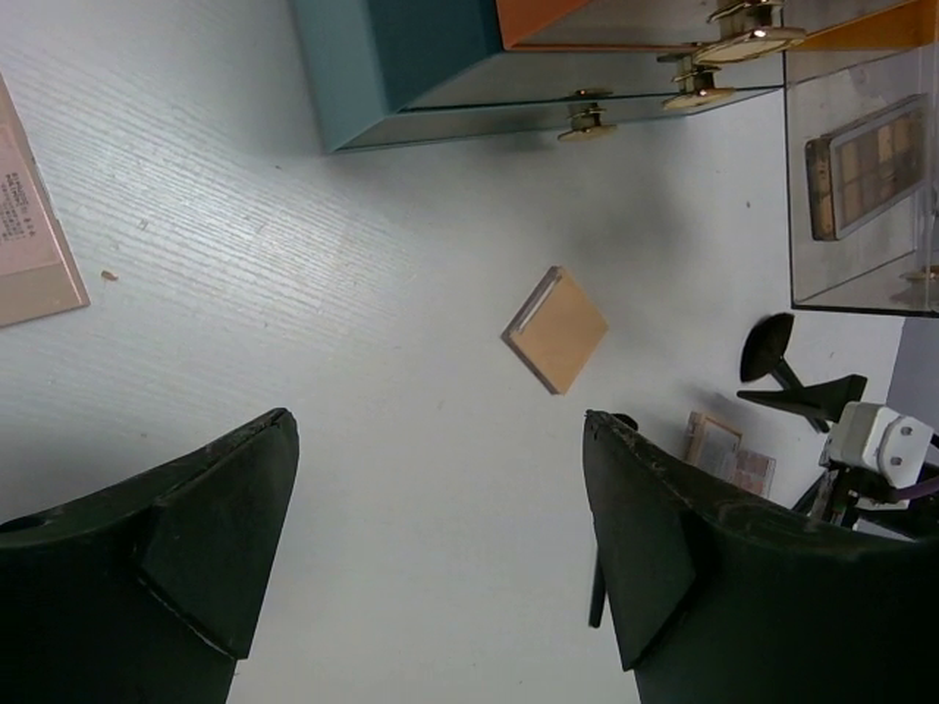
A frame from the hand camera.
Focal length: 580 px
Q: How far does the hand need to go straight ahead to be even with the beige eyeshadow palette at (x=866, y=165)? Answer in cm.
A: 18.9
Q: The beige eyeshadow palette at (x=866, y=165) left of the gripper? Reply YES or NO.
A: NO
